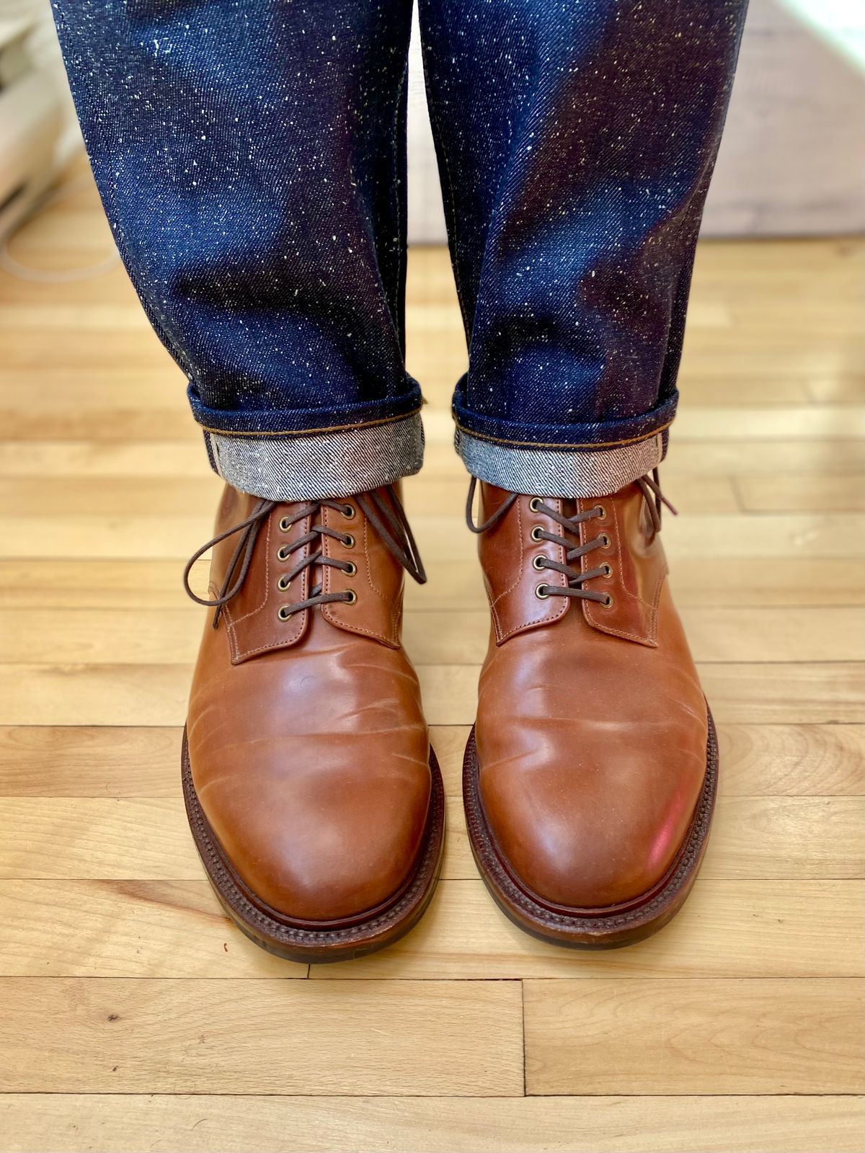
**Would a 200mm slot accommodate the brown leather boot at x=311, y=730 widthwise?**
Yes

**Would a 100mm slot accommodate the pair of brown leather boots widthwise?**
No

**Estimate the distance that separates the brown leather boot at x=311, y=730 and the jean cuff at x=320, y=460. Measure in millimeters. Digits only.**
125

